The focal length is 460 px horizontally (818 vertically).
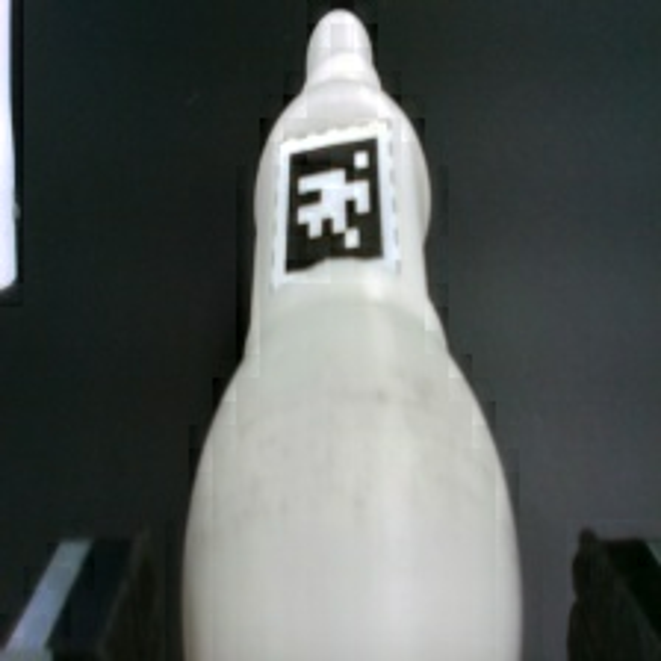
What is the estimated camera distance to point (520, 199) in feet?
0.487

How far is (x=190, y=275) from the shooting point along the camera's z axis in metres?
0.143

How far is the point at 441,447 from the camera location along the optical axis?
6.9 cm

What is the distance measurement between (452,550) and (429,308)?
33 mm

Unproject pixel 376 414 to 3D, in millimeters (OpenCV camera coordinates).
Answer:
(6, 7, 68)

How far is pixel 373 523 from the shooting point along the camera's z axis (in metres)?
0.063

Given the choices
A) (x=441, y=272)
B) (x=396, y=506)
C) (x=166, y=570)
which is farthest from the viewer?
(x=441, y=272)

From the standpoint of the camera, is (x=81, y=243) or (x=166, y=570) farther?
(x=81, y=243)

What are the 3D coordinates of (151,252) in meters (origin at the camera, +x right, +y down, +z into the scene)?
(-0.057, -0.013, 0.145)

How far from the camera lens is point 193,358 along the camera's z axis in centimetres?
13.5

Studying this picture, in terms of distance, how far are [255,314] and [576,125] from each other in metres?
0.121

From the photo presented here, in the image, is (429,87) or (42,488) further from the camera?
(429,87)

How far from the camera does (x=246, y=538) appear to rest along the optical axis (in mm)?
66

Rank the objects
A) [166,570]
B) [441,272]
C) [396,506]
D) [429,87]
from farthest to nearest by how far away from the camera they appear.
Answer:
[429,87] → [441,272] → [166,570] → [396,506]

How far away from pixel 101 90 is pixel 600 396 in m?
0.169

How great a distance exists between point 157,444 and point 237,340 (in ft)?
0.088

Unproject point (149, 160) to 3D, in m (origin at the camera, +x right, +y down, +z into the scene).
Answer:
(-0.062, -0.031, 0.155)

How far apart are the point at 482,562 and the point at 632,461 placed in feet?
0.268

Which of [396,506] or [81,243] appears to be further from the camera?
[81,243]

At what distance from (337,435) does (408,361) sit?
15mm

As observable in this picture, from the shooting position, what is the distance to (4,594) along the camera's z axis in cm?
11.8

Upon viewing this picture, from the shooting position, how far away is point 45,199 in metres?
0.151

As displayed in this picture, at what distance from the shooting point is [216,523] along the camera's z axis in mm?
71
